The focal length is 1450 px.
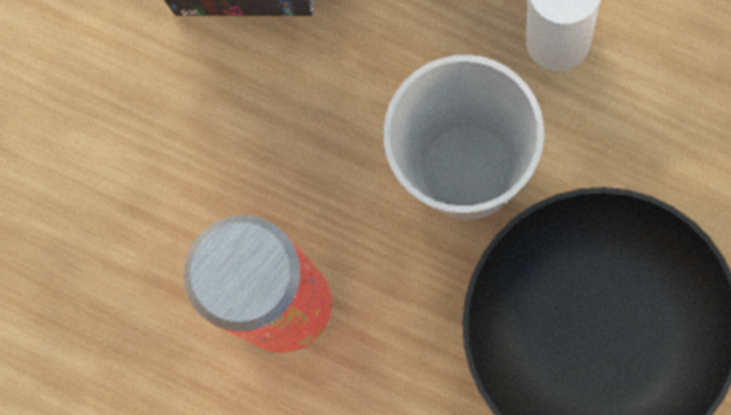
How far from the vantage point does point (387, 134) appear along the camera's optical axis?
704 millimetres

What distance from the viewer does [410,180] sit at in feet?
2.360

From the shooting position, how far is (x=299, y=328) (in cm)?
71.6

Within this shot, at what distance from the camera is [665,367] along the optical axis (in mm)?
757

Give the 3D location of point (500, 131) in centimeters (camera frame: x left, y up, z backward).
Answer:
(-7.3, 4.1, -77.6)

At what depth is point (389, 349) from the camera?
2.549ft

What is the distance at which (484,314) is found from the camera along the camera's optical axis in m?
0.755

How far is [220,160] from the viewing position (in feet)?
2.637

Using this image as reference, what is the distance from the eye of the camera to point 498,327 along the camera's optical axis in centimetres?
76.1

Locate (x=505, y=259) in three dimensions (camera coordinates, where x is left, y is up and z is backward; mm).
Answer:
(-74, -27, -759)

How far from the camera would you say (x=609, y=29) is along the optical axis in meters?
0.797
